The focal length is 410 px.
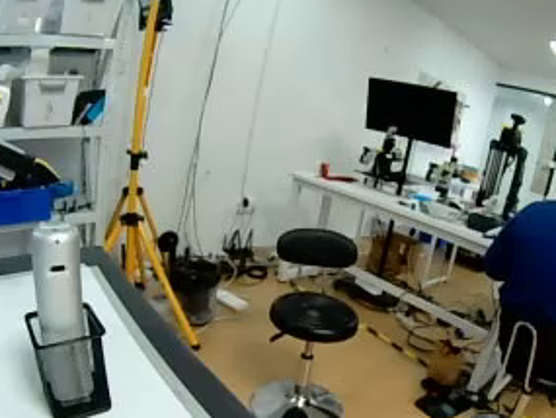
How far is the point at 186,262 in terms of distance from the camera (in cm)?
214.9

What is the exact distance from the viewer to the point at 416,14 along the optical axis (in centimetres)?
380.5

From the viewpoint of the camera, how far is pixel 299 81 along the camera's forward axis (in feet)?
10.446

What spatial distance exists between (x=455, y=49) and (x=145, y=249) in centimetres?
422.7

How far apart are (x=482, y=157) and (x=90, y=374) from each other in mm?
6035

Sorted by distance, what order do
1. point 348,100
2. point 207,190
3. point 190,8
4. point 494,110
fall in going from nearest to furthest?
1. point 190,8
2. point 207,190
3. point 348,100
4. point 494,110

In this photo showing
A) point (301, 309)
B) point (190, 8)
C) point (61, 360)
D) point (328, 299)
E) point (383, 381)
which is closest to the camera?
point (61, 360)

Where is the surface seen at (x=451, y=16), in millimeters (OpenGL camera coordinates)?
(1766, 2195, -3897)

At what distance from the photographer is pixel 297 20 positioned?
3015 mm

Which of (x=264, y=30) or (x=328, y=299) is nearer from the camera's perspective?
(x=328, y=299)

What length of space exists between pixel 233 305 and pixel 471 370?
1350 millimetres

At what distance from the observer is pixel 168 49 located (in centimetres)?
248.8

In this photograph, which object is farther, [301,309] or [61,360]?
[301,309]

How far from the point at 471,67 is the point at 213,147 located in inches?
144.01

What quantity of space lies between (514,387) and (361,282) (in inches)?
47.45

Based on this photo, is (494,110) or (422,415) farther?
(494,110)

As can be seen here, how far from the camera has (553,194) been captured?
15.694 ft

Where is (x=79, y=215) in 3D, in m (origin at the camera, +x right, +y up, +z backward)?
(-0.992, 0.002, -1.879)

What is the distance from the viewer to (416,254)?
306.4 centimetres

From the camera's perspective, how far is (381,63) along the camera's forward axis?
3.701 m

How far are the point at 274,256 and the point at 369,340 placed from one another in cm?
122.9

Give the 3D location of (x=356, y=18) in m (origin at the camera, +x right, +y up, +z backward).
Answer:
(0.613, 1.718, -3.360)

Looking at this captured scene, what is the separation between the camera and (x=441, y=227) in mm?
1825
